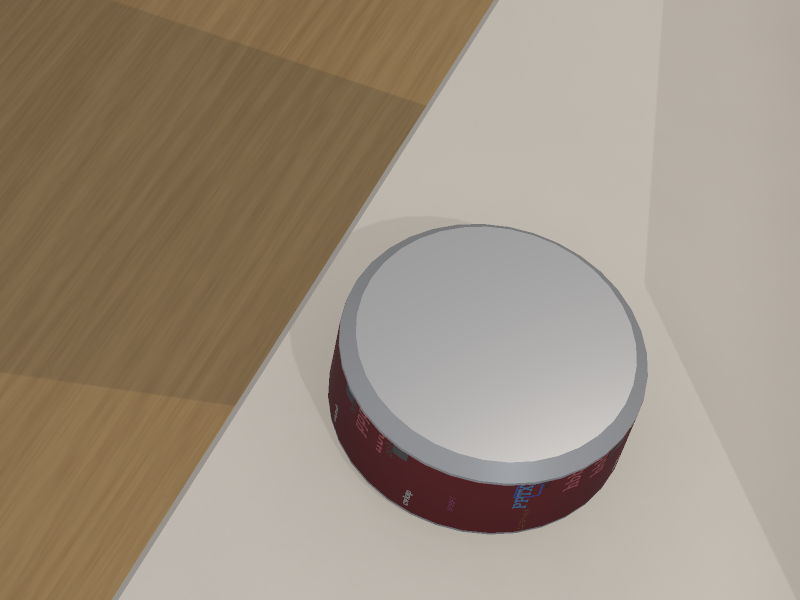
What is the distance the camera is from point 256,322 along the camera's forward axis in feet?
5.270

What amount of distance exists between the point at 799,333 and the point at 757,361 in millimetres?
18

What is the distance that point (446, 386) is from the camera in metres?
0.558

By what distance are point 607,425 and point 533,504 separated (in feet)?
0.094

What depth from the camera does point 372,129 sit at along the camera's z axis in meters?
1.734

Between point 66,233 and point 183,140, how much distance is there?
0.133m

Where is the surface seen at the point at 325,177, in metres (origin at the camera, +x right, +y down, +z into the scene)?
(-0.060, -0.099, 1.698)

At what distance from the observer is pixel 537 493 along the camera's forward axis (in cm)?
55.5

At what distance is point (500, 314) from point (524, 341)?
10 mm

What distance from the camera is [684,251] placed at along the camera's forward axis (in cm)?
64.1

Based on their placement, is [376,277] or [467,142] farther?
[467,142]

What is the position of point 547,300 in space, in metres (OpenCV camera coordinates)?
(0.041, 0.000, 0.579)

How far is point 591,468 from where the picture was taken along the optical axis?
558mm

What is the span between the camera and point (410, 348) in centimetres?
56.3

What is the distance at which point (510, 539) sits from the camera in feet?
1.883

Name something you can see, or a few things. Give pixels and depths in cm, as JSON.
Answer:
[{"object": "can", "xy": [485, 378], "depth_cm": 56.1}]

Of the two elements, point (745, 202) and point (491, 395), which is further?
point (745, 202)
